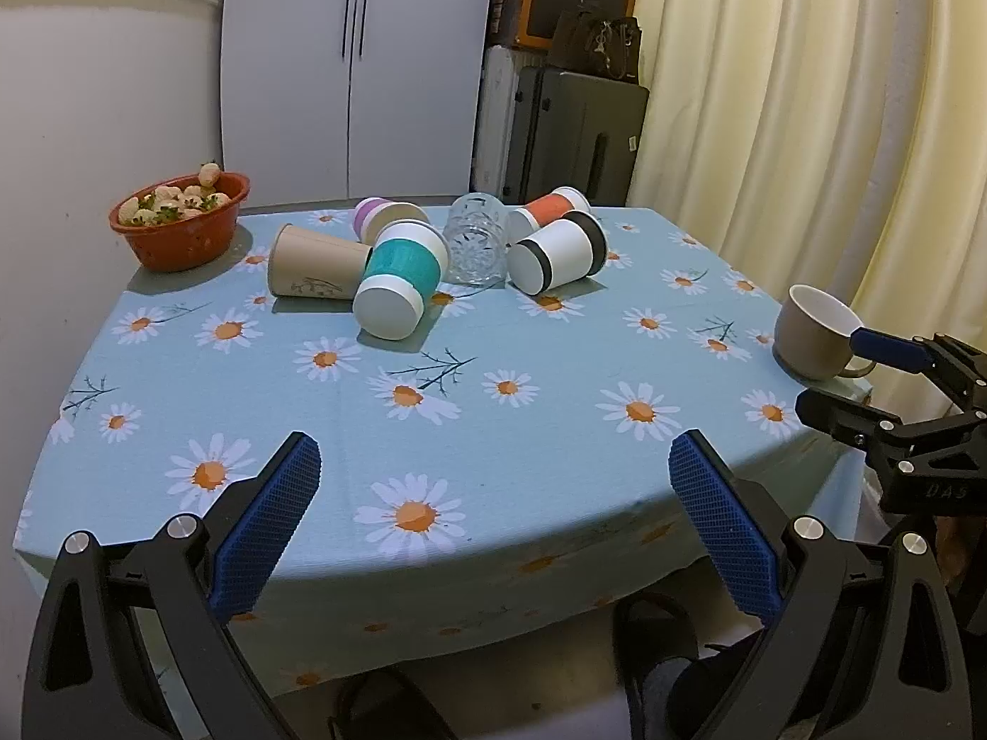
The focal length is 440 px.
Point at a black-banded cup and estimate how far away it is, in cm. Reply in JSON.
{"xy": [560, 255], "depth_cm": 42.5}
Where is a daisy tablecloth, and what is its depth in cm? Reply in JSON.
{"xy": [425, 429], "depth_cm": 28.2}
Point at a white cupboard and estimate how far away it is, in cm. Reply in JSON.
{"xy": [361, 18], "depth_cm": 126.7}
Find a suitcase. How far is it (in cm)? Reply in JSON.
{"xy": [567, 139], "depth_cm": 126.9}
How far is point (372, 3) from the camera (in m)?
1.25
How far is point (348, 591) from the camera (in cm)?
19.5
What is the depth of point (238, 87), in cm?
124.3
